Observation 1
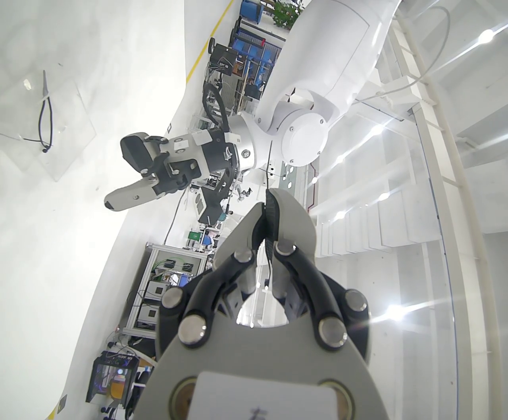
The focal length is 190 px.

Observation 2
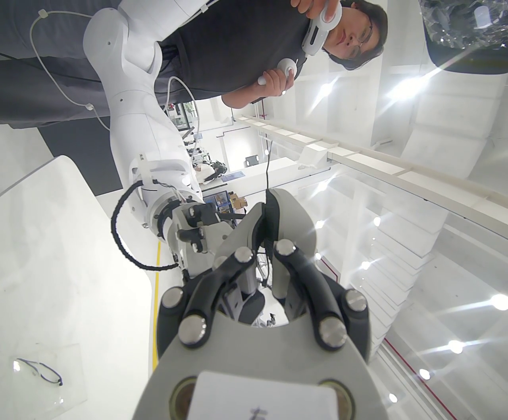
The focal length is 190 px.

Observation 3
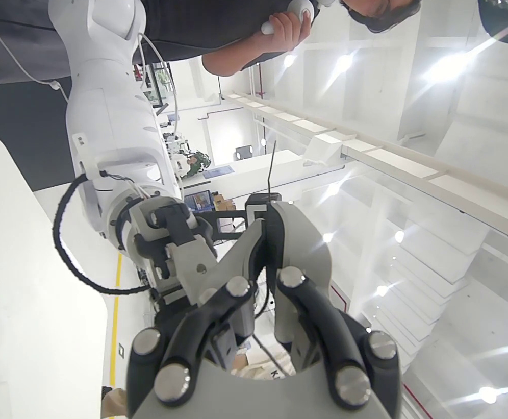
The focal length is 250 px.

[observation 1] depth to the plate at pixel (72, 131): 27cm
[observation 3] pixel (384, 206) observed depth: 289cm
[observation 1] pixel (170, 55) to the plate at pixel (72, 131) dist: 39cm
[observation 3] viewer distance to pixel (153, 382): 6cm
